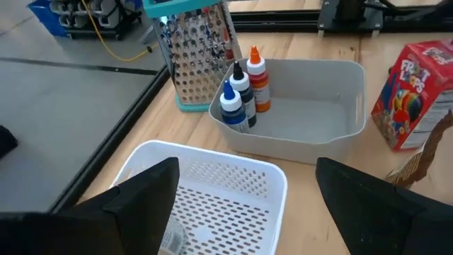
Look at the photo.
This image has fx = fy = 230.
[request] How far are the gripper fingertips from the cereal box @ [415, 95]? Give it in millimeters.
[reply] It's 263 mm.
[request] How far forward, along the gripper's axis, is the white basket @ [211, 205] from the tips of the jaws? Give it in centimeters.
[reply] 16.3 cm forward.
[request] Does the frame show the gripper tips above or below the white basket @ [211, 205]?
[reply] The gripper tips appear above the white basket @ [211, 205] in the frame.
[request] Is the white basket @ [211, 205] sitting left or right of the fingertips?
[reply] Left, no doubt.
